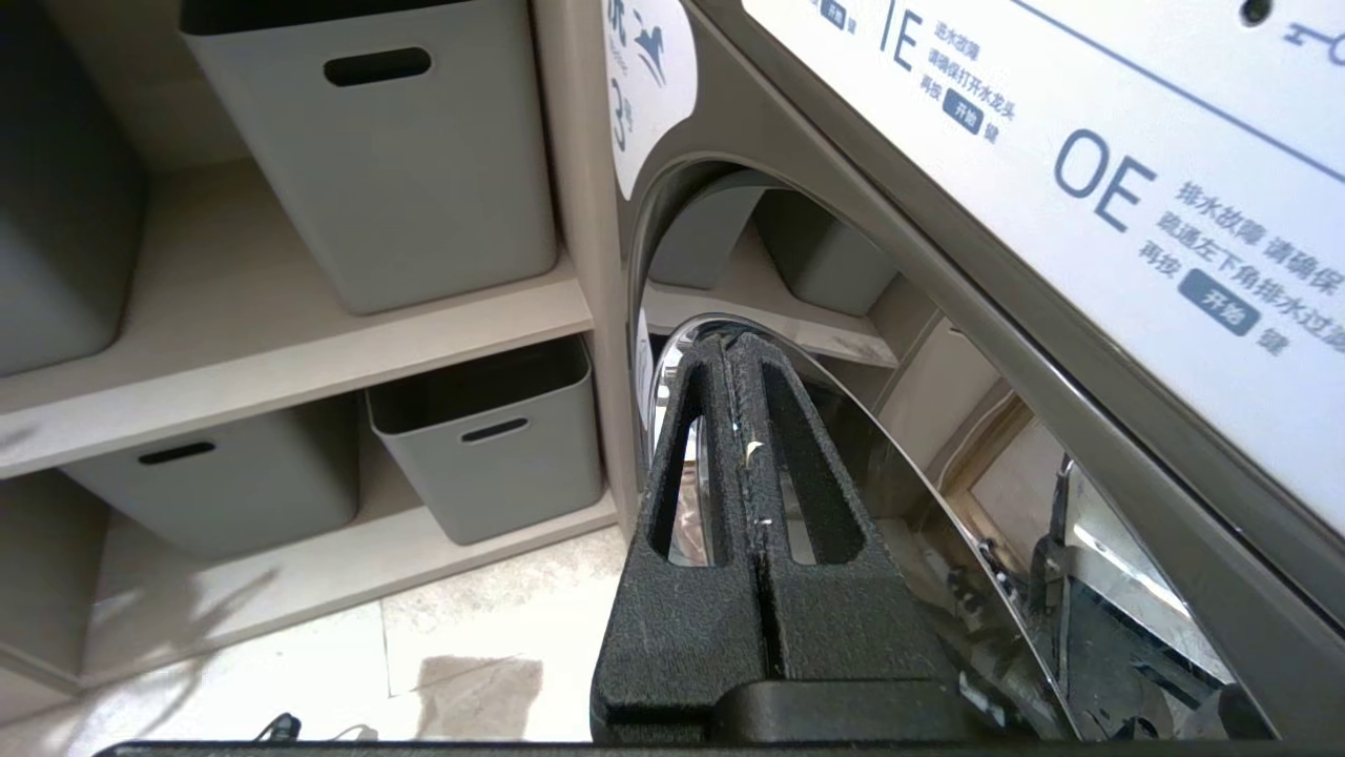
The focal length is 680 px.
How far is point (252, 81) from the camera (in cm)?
51.3
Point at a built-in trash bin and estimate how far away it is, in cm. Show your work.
Position in the image: (483, 424)
Opposite edges: (402, 469), (594, 420)
Size in the image = √((594 − 402)² + (469 − 420)²) = 198 px
Real size ≈ 23.9 cm
Depth = focal length × real size ÷ size in the image = 680 × 23.9 ÷ 198 = 82.1 cm
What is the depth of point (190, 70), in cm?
79.7
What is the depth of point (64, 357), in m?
0.67
